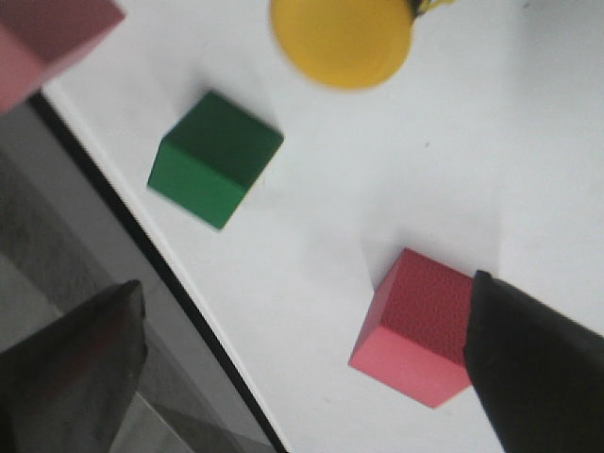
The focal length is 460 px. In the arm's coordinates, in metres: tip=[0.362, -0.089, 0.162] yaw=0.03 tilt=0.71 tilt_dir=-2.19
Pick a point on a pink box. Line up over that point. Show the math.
Pink box: pixel (411, 339)
Where the gripper would land: (452, 71)
Offset right in the image ≈ 0.032 m, after correcting for the viewing angle (in raw pixels, the point is left of the landing spot)
Offset up in the image ≈ -0.116 m
Image right, in the arm's axes = (cos(yaw), sin(yaw)) = (cos(0.03), sin(0.03)) = (1.000, 0.030)
Image up, in the arm's axes = (-sin(yaw), cos(yaw)) = (-0.030, 1.000)
Move = offset right * image right + offset up * image up = 0.032 * (1.000, 0.030) + (-0.116) * (-0.030, 1.000) = (0.035, -0.115) m
New position = tip + move = (0.362, -0.089) + (0.035, -0.115) = (0.397, -0.204) m
Distance to move = sqrt(0.035^2 + (-0.115)^2) = 0.120 m
Lined up before the move (within 0.02 m)? 0.120 >= 0.02, so no
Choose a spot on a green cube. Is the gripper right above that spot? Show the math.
Green cube: pixel (217, 151)
Where the gripper would land: (452, 71)
Offset right in the image ≈ -0.089 m
Offset up in the image ≈ -0.051 m
Image right, in the arm's axes = (cos(yaw), sin(yaw)) = (cos(0.03), sin(0.03)) = (1.000, 0.030)
Image up, in the arm's axes = (-sin(yaw), cos(yaw)) = (-0.030, 1.000)
Move = offset right * image right + offset up * image up = -0.089 * (1.000, 0.030) + (-0.051) * (-0.030, 1.000) = (-0.087, -0.054) m
New position = tip + move = (0.362, -0.089) + (-0.087, -0.054) = (0.275, -0.143) m
Distance to move = sqrt((-0.087)^2 + (-0.054)^2) = 0.102 m
Lined up (within 0.02 m)? 0.102 >= 0.02, so no
